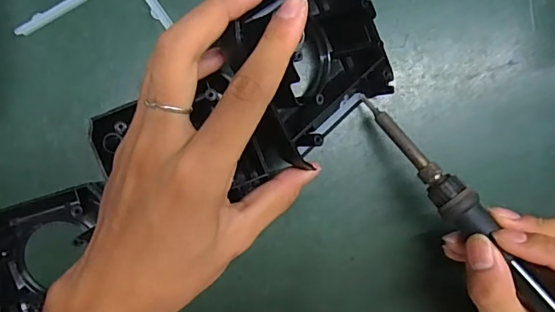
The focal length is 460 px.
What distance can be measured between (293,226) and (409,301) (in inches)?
3.68

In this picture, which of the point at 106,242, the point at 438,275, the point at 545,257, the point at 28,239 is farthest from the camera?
the point at 438,275

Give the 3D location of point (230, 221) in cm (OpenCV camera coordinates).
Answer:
(-2.4, 3.3, 22.5)

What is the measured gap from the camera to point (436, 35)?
309mm

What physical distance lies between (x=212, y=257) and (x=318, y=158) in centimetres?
11.3

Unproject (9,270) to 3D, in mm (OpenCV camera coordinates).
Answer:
(-170, 72, 273)

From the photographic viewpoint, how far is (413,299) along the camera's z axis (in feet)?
1.000

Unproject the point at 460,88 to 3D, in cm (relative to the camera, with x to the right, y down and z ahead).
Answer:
(11.8, -4.3, 31.1)

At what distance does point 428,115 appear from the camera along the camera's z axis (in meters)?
0.309

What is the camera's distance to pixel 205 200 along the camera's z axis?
0.192m

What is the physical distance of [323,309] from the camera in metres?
0.301

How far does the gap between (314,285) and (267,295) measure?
0.033 m

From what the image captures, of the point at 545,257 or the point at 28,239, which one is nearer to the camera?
the point at 545,257

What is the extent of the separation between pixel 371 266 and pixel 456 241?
6.0cm

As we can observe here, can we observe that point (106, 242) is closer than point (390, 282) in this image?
Yes

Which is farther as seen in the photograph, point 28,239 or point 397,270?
point 397,270

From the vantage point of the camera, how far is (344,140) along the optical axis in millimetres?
303

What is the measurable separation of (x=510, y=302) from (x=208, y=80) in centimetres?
19.8

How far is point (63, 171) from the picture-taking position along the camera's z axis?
280 millimetres

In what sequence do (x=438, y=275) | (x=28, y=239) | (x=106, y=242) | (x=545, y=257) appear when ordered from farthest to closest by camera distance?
(x=438, y=275)
(x=28, y=239)
(x=545, y=257)
(x=106, y=242)

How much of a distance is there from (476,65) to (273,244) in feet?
0.579

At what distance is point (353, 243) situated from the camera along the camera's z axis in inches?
12.05

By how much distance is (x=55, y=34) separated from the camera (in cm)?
28.4
